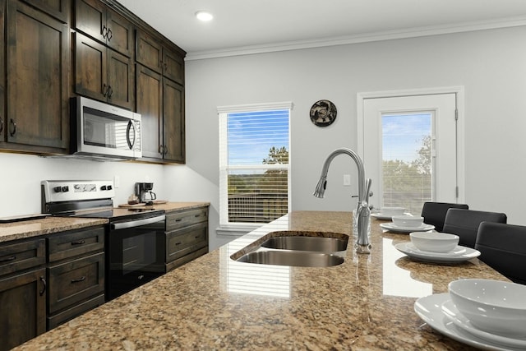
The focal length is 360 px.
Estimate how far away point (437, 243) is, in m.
1.137
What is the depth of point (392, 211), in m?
2.264
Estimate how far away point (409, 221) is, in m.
1.716
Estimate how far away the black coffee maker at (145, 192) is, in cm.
378.7
